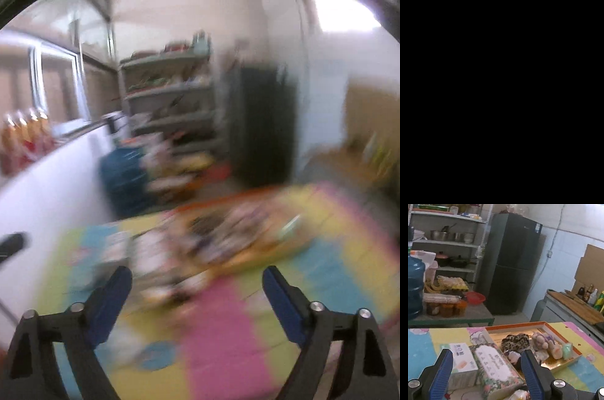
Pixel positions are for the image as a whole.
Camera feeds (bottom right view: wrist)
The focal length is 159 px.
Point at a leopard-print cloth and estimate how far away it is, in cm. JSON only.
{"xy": [515, 341], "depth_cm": 48.3}
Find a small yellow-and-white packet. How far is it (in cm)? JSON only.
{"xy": [516, 398], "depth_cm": 27.6}
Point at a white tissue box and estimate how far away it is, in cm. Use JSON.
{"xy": [461, 365], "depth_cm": 31.1}
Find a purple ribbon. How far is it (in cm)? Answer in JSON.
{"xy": [545, 343], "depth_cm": 46.0}
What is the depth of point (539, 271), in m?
2.298
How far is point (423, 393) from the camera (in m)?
0.069
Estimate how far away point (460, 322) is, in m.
1.131
